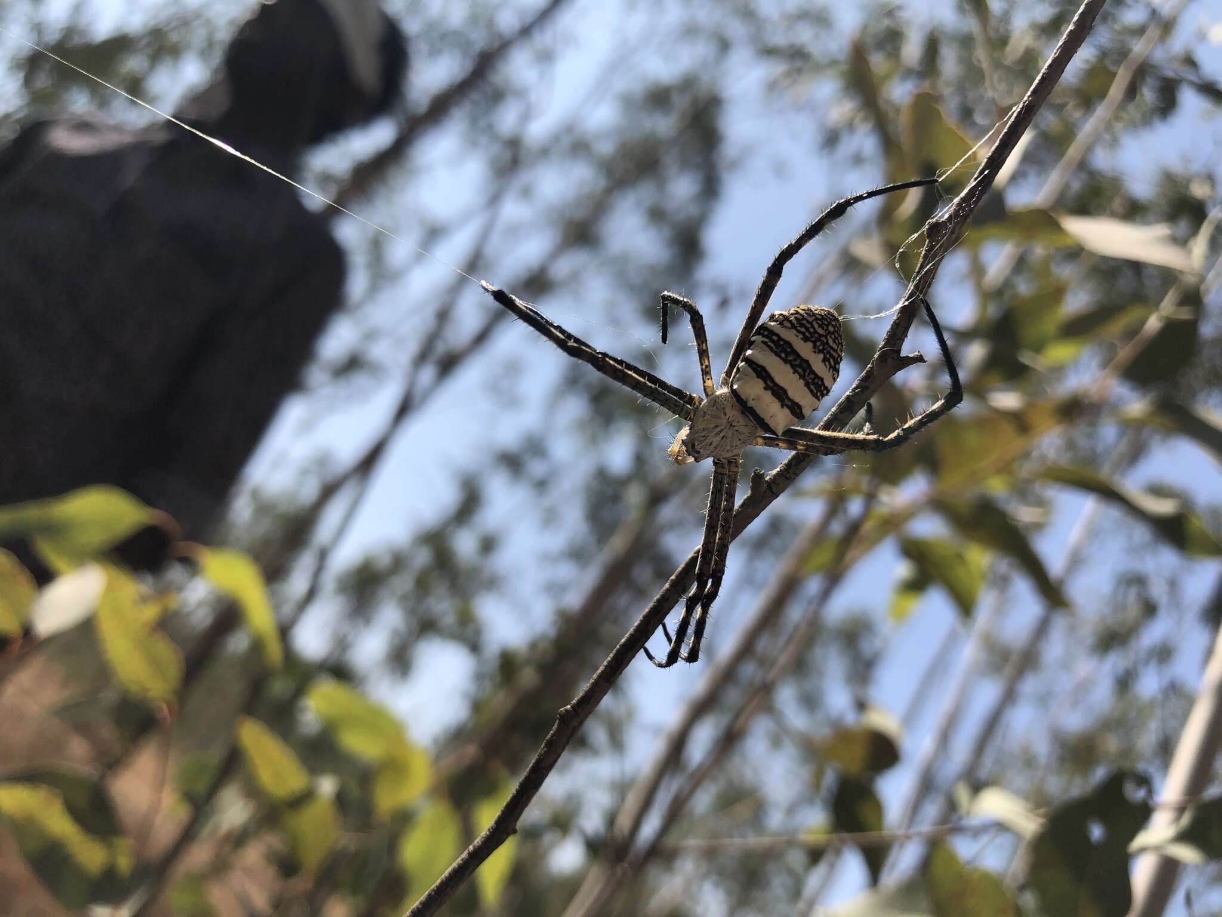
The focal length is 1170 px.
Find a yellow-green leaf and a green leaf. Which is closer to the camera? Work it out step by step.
Yellow-green leaf: at (136, 642), depth ~ 41.4 cm
Green leaf: at (1085, 236), depth ~ 30.9 cm
Compare the depths: 30.9 < 41.4
Closer to the camera: green leaf
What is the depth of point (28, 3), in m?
0.295
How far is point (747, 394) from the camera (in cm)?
26.6
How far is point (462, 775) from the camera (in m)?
0.569
